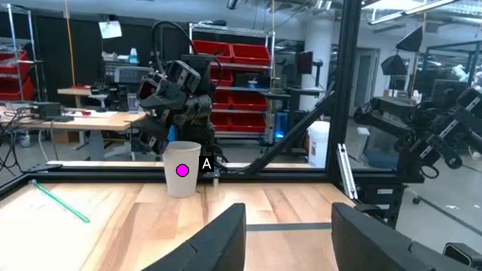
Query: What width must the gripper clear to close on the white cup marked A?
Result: Approx. 70 millimeters
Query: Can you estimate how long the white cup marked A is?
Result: Approx. 125 millimeters
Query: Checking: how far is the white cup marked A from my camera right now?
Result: Approx. 638 millimeters
